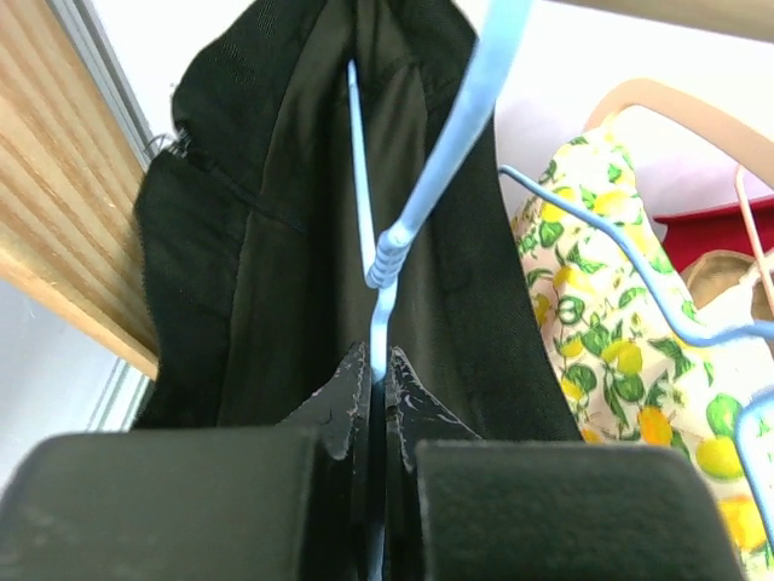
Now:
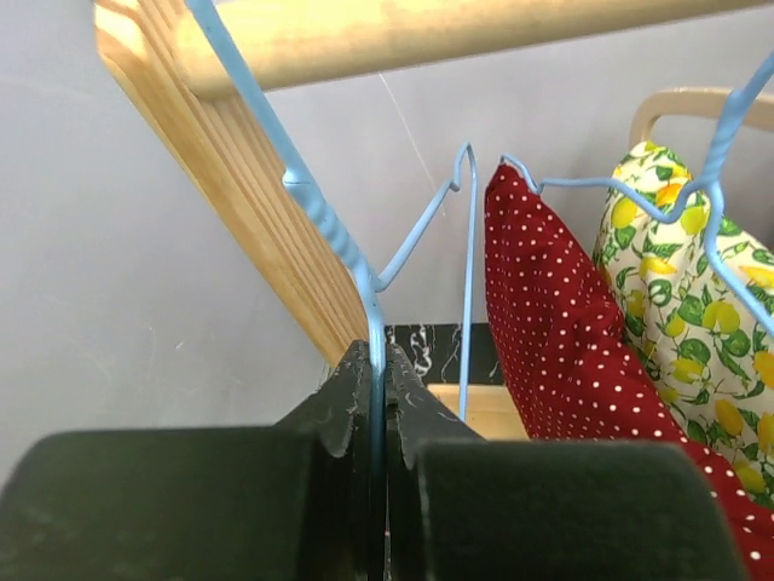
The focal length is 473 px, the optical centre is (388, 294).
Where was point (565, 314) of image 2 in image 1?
moved
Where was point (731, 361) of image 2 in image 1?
[615, 400]
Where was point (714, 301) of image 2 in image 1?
[622, 339]
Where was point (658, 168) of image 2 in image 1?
[610, 167]
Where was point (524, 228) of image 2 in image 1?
moved
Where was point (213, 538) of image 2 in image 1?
on the gripper
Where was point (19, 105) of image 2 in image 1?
out of view
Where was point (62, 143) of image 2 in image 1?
out of view
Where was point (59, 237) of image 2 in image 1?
out of view
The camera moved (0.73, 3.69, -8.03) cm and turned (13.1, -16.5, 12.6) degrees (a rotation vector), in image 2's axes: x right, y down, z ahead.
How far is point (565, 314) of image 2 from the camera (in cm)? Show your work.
Match in image 1: it moved, so can't triangulate
Depth: about 31.3 cm
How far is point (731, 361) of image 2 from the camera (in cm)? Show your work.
Match in image 1: (615, 400)
Lens distortion: small
With the camera's turn undone = (615, 400) rotated by (-13.1, 16.5, -12.6) degrees = (885, 473)
Parallax in x = 885 - 731 = 154 px
Pixels from centre = 885 - 388 = 497 px
Depth = (focal length * move right - pixels from centre * move ahead) / parallax = (473 * 0.73 - 497 * (-8.03)) / 154 = (345.29 - (-3990.91)) / 154 = 4336.2 / 154 = 28.2 cm
